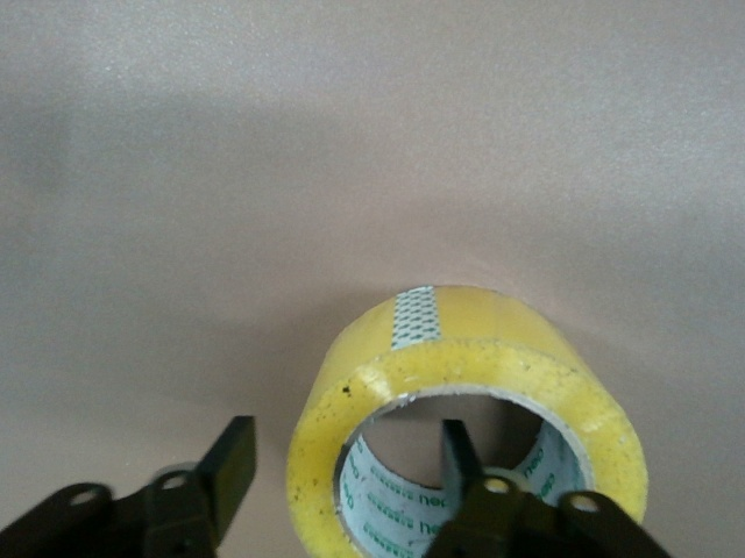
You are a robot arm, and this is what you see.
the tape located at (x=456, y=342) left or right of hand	Right
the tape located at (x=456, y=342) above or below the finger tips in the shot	Above
